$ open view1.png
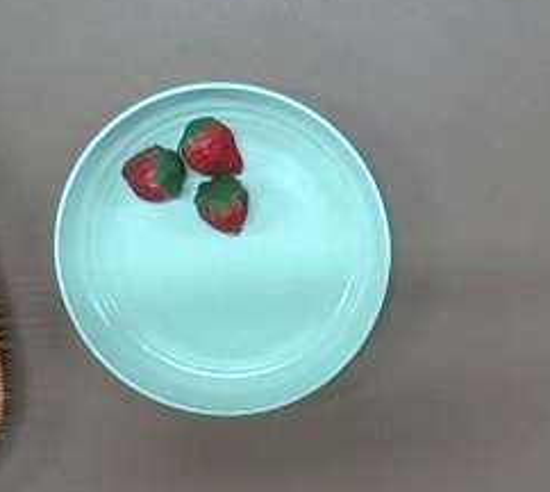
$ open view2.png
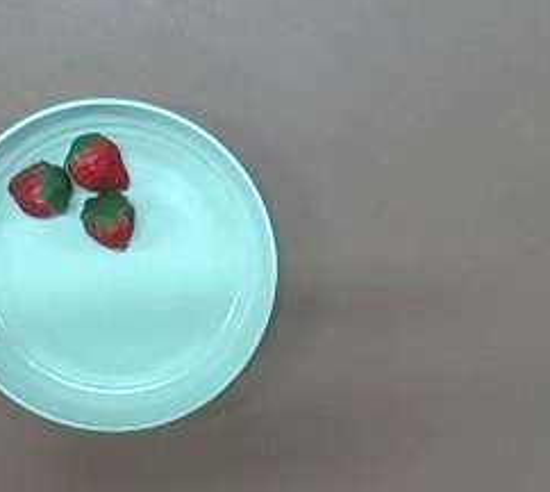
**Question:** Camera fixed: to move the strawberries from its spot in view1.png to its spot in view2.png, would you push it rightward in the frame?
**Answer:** no

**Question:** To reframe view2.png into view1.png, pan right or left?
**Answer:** left

